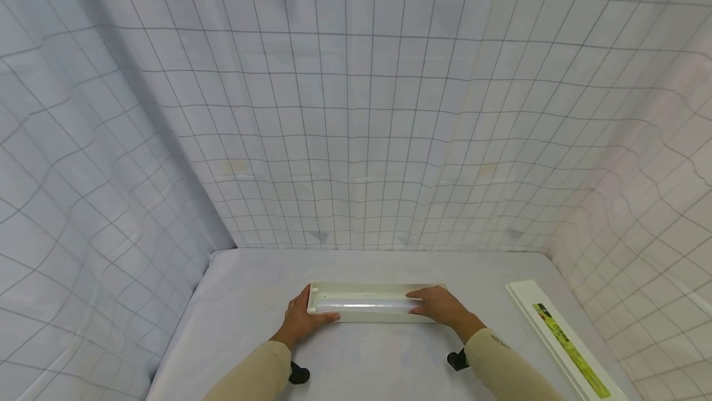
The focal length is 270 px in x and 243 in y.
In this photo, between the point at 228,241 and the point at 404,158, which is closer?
the point at 404,158

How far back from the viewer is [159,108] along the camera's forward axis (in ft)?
1.63

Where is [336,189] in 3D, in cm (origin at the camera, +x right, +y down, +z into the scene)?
(-7.6, -3.2, 64.9)

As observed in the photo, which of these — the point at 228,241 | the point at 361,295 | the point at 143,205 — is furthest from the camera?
the point at 228,241

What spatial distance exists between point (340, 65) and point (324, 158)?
208 millimetres

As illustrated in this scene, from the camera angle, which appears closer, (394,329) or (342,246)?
(394,329)

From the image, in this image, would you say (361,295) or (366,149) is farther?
(361,295)

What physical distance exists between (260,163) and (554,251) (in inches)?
34.70

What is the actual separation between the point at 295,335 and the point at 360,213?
34.2cm

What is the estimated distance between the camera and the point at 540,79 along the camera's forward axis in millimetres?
488

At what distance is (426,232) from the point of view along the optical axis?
2.535 ft

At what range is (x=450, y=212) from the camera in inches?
28.38

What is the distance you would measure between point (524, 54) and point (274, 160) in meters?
0.52

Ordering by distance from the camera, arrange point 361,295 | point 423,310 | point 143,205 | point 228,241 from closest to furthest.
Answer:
1. point 143,205
2. point 423,310
3. point 361,295
4. point 228,241

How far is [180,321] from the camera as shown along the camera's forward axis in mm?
630

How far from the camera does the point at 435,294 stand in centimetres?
58.7

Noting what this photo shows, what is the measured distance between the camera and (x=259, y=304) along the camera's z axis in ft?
2.30

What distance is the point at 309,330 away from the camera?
0.58m

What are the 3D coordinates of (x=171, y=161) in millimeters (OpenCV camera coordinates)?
(-427, -94, 579)

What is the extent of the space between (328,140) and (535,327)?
2.229ft

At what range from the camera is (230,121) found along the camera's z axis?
20.41 inches

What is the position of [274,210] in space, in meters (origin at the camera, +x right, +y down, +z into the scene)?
(-0.242, 0.028, 0.696)

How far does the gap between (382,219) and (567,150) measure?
45.9 centimetres
